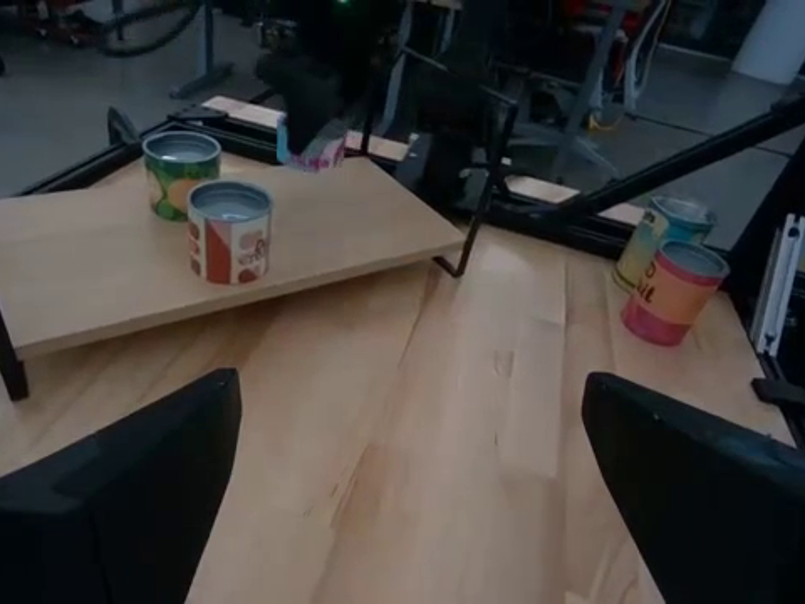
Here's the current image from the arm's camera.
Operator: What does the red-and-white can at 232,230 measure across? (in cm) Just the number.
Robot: 5.9
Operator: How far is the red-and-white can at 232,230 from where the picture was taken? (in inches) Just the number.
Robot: 15.4
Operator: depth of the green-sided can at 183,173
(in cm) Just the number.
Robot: 45.1
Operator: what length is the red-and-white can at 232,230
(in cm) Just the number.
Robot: 8.3
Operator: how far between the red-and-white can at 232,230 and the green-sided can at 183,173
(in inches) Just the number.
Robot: 3.9
